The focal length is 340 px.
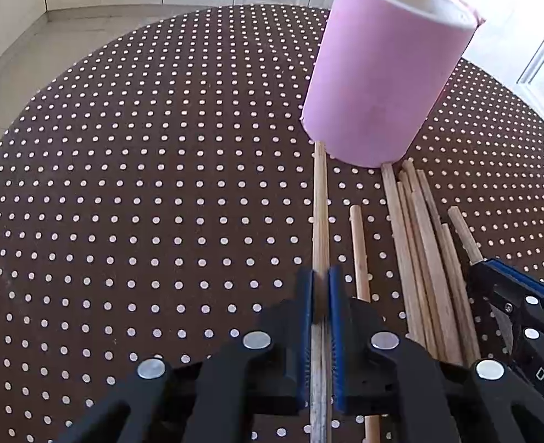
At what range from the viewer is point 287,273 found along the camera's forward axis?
15.3 centimetres

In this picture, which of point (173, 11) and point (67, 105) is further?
point (173, 11)

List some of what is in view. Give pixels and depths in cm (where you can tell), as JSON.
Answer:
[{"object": "pink cylinder holder", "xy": [387, 68]}, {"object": "single chopstick", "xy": [361, 247], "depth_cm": 16.9}, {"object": "long wooden chopstick", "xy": [320, 208]}, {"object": "round polka-dot table", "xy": [143, 192], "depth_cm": 16.5}]

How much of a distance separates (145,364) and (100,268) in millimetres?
85

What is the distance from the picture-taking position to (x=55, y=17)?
1.423m

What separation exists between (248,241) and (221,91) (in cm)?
11.2

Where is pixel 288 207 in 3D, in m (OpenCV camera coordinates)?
(0.008, -0.007, 0.172)

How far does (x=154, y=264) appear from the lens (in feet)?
0.482

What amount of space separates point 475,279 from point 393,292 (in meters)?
0.043

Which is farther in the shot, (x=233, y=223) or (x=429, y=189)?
(x=429, y=189)

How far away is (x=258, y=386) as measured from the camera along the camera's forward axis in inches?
2.81

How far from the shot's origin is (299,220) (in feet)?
0.554

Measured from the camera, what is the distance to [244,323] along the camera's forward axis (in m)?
0.138

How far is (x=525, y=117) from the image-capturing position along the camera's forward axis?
266 millimetres

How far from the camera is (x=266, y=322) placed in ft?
0.296

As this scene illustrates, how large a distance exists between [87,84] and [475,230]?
0.279 m

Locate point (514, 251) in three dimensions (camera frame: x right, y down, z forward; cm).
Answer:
(15.0, 2.3, 17.3)

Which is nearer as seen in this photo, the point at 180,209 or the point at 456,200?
the point at 180,209
